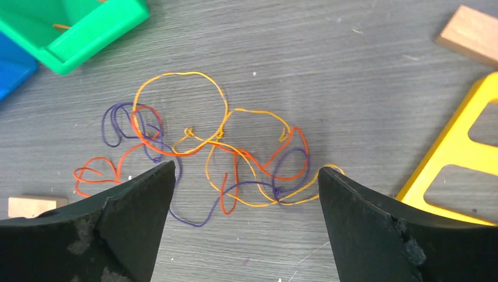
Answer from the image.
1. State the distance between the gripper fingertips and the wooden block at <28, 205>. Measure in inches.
12 inches
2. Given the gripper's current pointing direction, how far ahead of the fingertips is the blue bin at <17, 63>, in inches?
6 inches
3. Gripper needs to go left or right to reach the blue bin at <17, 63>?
left
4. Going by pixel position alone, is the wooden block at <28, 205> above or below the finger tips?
below
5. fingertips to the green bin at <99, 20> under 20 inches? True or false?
true
